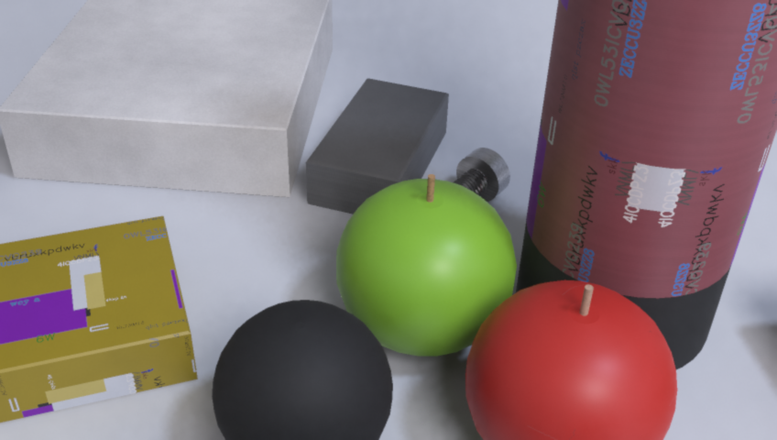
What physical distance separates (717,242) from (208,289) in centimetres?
19.4

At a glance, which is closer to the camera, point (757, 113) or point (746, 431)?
point (757, 113)

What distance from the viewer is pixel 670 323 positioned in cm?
32.1

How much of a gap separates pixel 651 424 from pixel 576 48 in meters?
0.11

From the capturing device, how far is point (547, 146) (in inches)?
12.18

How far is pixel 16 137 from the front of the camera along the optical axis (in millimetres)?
411

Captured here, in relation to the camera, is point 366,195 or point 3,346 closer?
point 3,346

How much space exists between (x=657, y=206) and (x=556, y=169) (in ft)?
0.12

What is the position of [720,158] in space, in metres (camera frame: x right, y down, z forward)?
(0.101, -0.019, 0.279)

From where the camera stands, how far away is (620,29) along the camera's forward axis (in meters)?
0.26

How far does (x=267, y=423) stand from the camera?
0.867ft

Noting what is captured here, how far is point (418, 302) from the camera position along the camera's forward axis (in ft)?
1.00

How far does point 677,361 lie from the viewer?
337mm

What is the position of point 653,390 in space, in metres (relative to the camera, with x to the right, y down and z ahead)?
(0.077, 0.050, 0.267)

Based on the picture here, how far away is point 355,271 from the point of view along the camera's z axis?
0.32 metres

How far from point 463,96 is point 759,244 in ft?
0.56

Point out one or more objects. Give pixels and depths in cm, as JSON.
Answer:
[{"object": "block", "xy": [376, 144], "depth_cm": 41.2}]
